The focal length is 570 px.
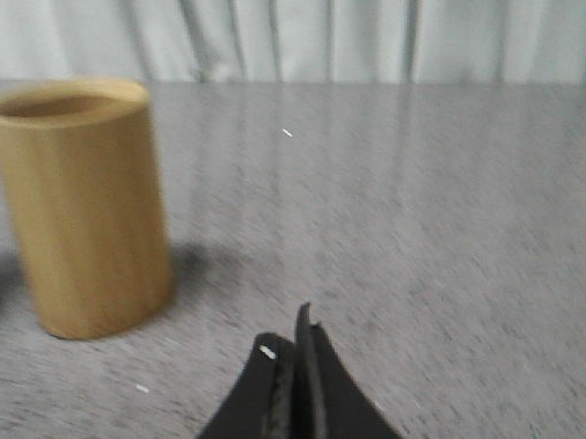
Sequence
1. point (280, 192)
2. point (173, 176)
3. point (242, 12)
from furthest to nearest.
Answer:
1. point (242, 12)
2. point (173, 176)
3. point (280, 192)

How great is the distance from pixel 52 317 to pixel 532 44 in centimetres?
64.2

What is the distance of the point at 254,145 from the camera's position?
1.890ft

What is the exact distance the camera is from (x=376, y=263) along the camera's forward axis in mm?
378

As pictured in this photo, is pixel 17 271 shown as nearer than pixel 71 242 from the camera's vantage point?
No

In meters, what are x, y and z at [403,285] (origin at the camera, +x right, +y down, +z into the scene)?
(0.069, 0.041, 0.356)

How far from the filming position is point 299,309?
13.27 inches

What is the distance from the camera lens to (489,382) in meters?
0.283

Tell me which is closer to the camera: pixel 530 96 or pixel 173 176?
pixel 173 176

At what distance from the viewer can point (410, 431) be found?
0.258 metres

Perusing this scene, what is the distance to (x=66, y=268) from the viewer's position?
0.293 metres

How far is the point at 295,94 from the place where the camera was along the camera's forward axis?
72.4cm

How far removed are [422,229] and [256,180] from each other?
15.7cm

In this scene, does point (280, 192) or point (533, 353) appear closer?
point (533, 353)

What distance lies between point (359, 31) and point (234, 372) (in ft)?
1.844

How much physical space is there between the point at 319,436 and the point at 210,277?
0.299 meters

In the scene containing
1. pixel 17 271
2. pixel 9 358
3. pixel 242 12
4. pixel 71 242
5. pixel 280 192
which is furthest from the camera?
pixel 242 12

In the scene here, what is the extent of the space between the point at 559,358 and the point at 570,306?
4.8 centimetres

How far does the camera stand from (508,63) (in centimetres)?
73.6

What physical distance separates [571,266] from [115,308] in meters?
0.281

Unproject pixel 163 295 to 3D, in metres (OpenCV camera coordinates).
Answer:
(-0.077, 0.046, 0.340)

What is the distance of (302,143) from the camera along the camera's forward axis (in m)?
0.575

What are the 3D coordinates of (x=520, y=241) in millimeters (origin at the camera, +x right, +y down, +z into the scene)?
(156, 15, 397)
